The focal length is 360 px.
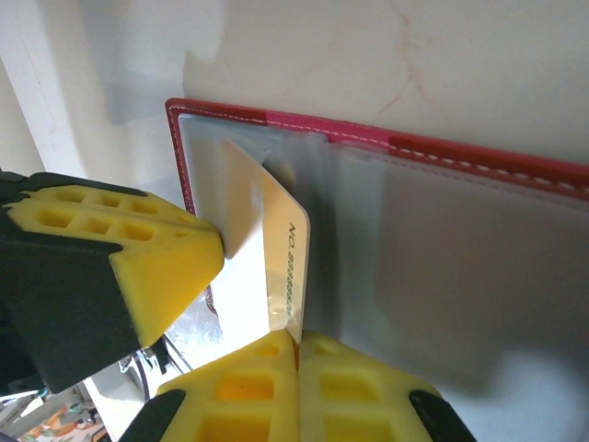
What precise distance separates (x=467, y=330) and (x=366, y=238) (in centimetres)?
3.0

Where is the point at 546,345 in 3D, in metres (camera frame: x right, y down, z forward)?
(0.048, 0.023, 0.067)

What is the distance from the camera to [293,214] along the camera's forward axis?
84 millimetres

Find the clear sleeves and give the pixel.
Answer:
(414, 239)

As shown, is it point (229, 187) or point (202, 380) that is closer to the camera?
point (202, 380)

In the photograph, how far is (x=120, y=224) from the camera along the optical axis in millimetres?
117

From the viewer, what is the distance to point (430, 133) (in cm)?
7.0

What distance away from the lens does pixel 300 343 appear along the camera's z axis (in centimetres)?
8.2

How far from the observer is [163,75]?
145 mm

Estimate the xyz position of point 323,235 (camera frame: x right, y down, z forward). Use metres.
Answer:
(0.008, 0.004, 0.100)

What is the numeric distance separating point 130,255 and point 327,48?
0.08 meters

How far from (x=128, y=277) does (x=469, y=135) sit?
94mm

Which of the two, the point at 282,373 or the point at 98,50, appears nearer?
the point at 282,373

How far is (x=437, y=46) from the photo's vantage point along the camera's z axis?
0.206ft

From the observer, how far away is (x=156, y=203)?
138mm

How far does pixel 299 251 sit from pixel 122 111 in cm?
16.1

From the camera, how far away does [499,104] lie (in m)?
0.06

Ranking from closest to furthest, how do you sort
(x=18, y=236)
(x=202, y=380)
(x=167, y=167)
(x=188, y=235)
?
(x=202, y=380)
(x=18, y=236)
(x=188, y=235)
(x=167, y=167)
